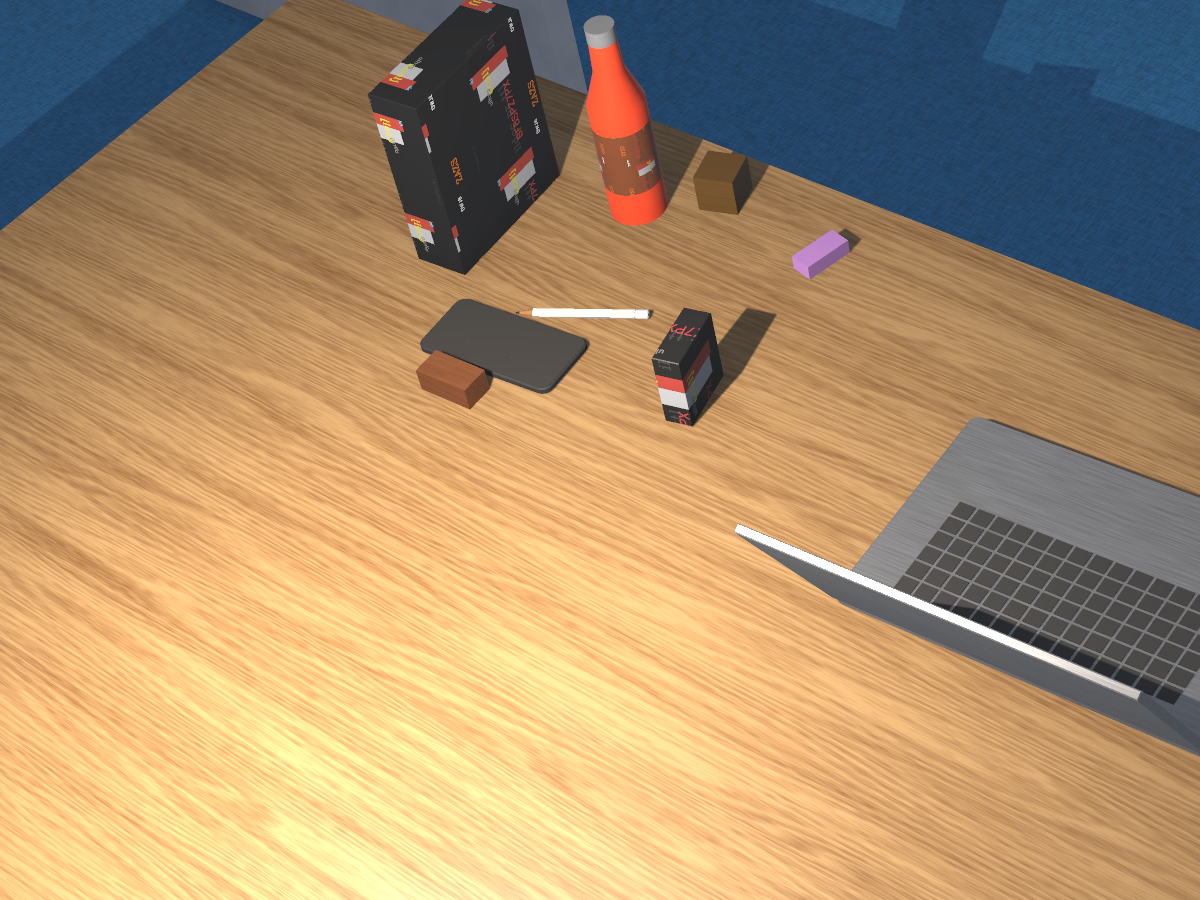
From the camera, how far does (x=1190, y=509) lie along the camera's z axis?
2134 millimetres

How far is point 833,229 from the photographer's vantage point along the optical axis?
2481mm

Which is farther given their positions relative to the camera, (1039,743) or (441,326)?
(441,326)

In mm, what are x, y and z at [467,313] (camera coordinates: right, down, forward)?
(-132, -136, 2480)

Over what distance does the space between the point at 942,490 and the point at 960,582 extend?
109 mm

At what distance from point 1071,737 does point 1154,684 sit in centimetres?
8.0

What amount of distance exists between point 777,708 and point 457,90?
72.0 cm

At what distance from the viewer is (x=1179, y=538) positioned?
2.114 m

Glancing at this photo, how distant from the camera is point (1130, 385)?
89.08 inches

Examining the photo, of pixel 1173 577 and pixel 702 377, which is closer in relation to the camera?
pixel 1173 577

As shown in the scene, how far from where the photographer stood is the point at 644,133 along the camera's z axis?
246.7 cm

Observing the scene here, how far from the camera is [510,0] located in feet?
11.451

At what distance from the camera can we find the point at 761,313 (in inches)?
95.11

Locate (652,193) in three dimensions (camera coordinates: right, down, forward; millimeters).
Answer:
(53, -259, 2517)

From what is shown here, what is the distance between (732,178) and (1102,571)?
0.616 metres

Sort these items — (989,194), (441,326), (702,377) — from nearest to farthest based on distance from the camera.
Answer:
1. (702,377)
2. (441,326)
3. (989,194)

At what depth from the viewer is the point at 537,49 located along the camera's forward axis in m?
3.526
